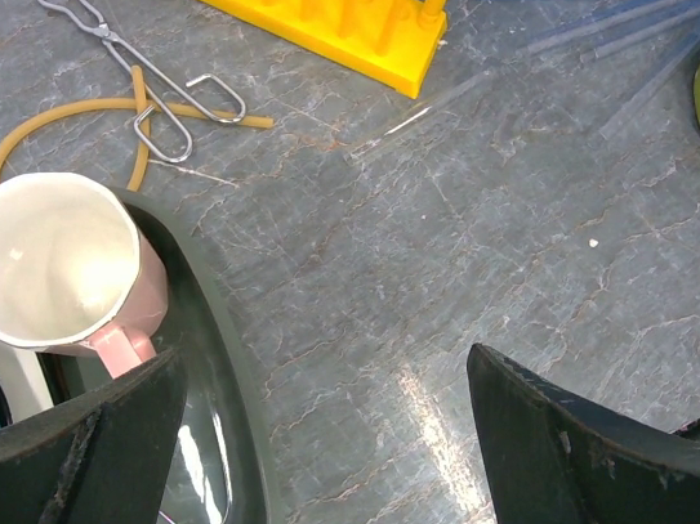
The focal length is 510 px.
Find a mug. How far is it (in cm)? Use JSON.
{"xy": [56, 272], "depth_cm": 26.6}
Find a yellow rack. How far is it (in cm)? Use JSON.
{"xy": [379, 31], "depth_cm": 39.5}
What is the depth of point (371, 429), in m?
0.341
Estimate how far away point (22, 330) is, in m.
0.228
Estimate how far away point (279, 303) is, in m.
0.352
